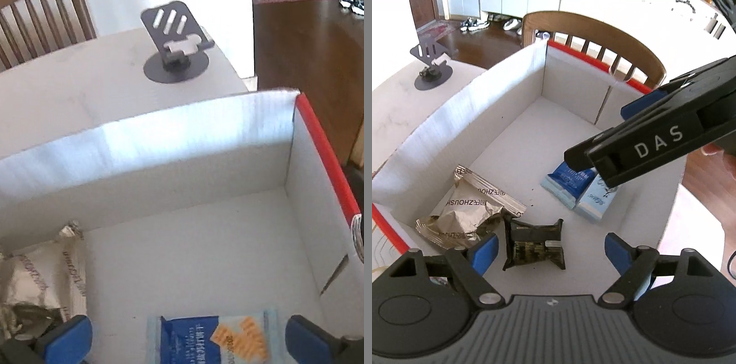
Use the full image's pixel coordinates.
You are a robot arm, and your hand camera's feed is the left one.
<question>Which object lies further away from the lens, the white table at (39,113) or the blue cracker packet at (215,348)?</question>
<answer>white table</answer>
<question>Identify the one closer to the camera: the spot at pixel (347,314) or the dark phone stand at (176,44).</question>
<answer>spot at pixel (347,314)</answer>
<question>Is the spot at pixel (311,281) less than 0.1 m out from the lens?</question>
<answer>No</answer>
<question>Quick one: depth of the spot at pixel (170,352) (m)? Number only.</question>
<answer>0.21</answer>
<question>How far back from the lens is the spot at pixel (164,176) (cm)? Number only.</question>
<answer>25</answer>
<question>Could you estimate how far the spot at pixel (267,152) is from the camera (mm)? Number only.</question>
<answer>243</answer>
